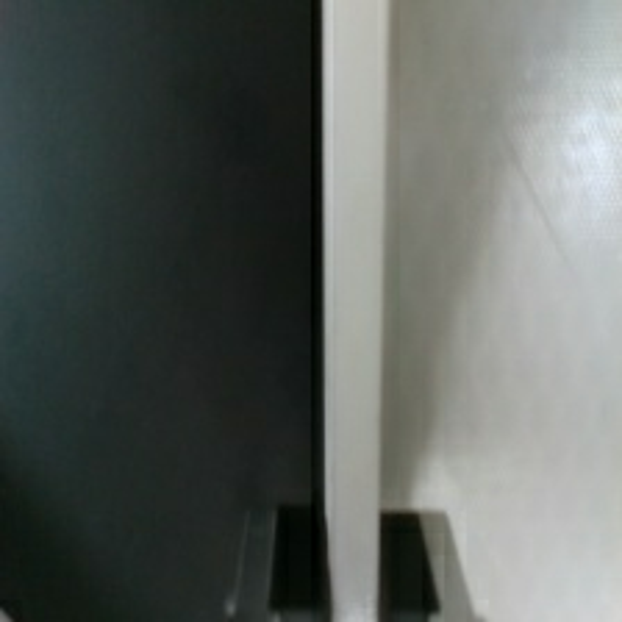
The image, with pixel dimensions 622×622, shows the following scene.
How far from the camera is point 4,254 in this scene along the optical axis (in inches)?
4.09

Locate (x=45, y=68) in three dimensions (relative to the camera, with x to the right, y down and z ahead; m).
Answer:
(-0.059, -0.029, 0.096)

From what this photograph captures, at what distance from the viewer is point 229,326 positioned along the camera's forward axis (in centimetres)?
10.3

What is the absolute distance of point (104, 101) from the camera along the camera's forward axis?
96 mm

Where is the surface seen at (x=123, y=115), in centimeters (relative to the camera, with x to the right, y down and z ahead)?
(-4.2, -2.4, 9.7)

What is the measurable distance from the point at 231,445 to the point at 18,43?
0.07 metres

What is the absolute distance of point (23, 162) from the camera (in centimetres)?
10.0

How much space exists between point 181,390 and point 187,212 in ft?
0.08

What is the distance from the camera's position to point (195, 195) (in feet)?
0.32

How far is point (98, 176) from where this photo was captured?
0.326 ft

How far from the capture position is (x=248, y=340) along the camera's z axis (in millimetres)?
104

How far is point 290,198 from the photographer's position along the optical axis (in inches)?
3.83

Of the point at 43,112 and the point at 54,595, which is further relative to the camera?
the point at 54,595

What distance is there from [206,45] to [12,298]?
6.0cm

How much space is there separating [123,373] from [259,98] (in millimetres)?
51

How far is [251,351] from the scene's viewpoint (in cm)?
10.4

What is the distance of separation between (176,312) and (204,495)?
0.03 meters

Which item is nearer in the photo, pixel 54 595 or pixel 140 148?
pixel 140 148

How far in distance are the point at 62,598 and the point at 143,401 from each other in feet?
0.14

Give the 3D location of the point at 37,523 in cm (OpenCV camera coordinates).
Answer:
(-7.3, 3.2, 11.6)
